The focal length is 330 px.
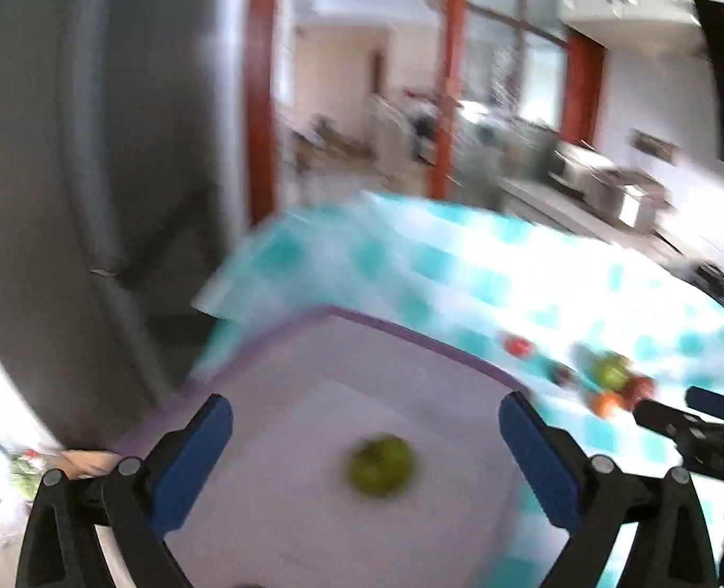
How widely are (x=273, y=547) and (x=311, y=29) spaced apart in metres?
5.135

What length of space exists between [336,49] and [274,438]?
487.2 cm

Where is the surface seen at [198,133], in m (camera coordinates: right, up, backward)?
(-0.500, 0.494, -0.820)

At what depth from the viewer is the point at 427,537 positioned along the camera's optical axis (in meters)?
0.254

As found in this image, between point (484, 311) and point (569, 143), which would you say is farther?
point (569, 143)

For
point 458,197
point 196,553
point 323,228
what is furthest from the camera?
point 458,197

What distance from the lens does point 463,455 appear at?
33.5 cm

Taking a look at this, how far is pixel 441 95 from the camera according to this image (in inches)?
44.62

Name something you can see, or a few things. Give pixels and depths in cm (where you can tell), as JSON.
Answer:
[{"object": "small red fruit", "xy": [519, 347], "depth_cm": 48.7}, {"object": "dark grey cabinet", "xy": [78, 170]}, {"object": "green fruit", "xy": [380, 465], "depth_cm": 27.5}]

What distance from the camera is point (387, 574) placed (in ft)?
0.721

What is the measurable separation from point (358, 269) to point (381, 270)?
0.046 m

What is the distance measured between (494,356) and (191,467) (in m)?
0.495

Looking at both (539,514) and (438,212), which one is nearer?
(539,514)

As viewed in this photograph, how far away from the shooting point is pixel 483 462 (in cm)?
32.7

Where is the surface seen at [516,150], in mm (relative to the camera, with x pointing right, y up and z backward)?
(745, 703, -1345)

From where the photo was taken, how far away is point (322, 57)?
369.8 cm

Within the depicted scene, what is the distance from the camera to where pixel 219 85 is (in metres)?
0.869

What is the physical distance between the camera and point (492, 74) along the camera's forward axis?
1211mm
